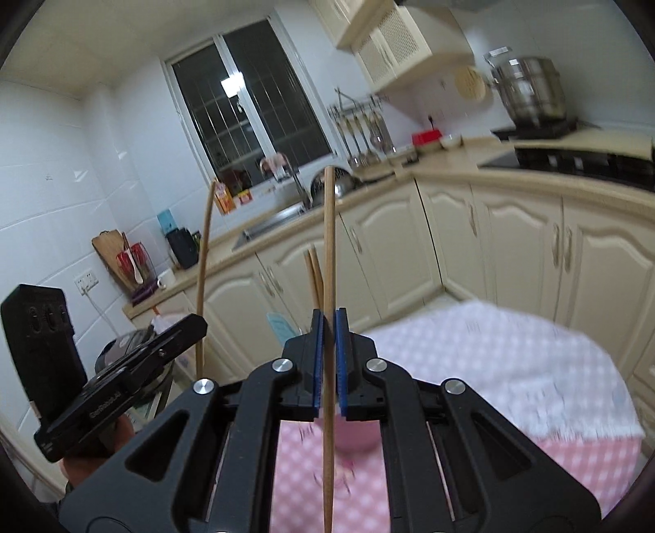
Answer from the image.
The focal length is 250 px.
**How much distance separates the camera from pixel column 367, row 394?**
7 centimetres

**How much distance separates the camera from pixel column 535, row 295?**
68 centimetres

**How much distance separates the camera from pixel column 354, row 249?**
124 centimetres

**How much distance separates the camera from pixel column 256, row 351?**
128 centimetres

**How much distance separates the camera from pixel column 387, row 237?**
126 centimetres

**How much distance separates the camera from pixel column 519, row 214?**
64 centimetres

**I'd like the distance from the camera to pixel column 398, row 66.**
112 centimetres

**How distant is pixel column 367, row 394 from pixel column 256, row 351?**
138 centimetres

